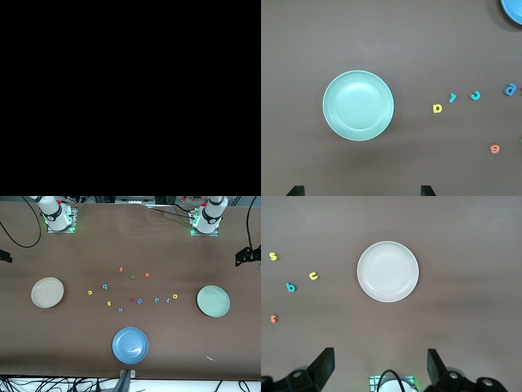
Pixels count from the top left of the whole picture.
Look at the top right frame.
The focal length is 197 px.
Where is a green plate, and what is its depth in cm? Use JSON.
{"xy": [358, 105], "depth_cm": 56.4}
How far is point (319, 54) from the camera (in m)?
0.547
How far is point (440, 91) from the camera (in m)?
0.566
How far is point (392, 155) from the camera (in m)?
0.597
